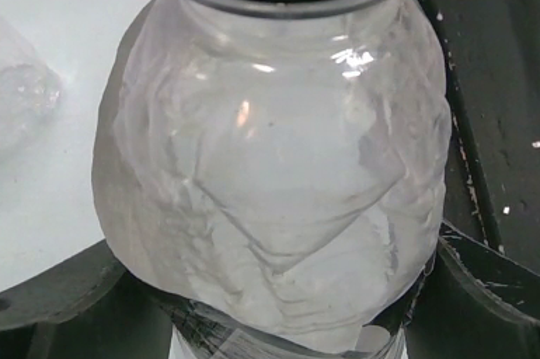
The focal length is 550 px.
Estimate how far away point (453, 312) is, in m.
0.09
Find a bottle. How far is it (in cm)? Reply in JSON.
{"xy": [275, 122], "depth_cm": 7.2}
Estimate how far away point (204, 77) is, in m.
0.07
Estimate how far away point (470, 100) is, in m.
0.29
